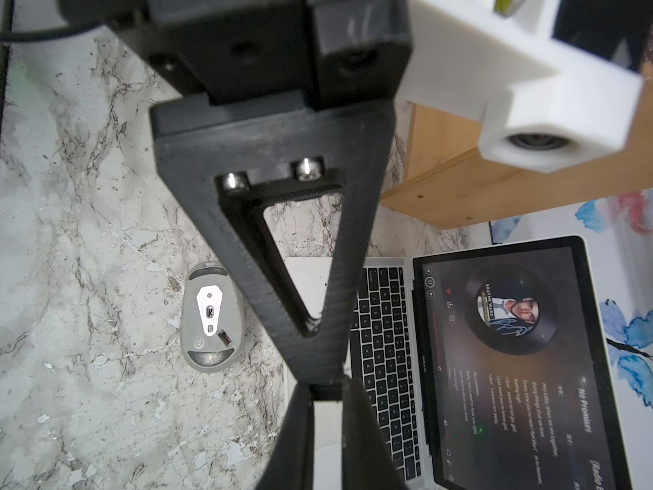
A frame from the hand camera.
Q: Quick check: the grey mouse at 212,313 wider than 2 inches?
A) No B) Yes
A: B
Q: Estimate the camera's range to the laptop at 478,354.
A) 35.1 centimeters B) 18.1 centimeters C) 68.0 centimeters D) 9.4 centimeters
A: A
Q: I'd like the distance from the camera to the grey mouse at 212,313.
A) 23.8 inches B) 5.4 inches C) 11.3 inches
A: C
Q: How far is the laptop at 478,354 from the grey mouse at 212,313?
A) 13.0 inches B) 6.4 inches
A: A
